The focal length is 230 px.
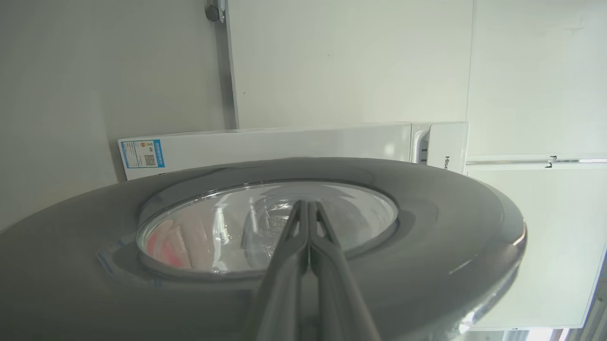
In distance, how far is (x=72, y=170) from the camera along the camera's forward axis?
19.70 inches

